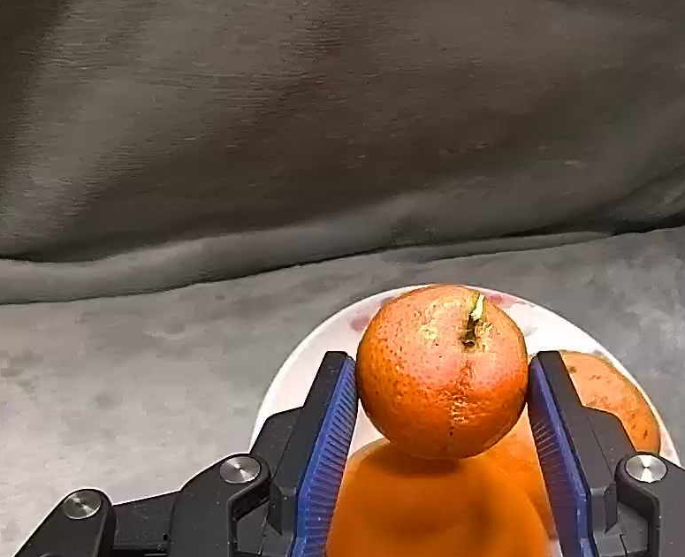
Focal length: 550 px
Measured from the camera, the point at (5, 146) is 0.168 m away.
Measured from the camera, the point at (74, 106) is 0.163 m away.
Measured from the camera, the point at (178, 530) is 0.071 m away.
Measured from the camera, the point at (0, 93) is 0.149 m away.
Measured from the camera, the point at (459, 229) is 0.287 m away.
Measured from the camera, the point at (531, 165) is 0.264 m away.
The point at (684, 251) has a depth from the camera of 0.343 m.
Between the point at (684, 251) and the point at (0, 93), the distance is 0.418 m.
